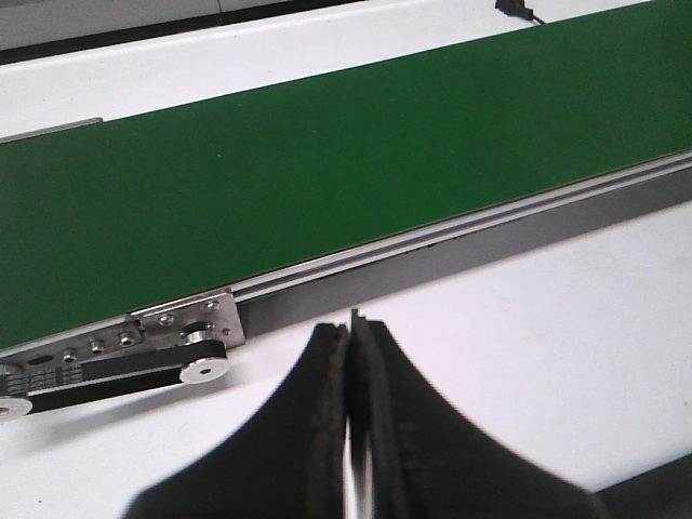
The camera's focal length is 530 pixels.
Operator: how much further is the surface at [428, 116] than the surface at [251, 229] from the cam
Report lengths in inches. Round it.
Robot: around 2 inches
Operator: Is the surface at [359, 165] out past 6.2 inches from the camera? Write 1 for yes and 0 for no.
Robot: 1
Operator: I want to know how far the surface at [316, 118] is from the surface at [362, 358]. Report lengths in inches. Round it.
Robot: around 11 inches
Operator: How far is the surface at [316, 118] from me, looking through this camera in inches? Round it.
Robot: around 14 inches
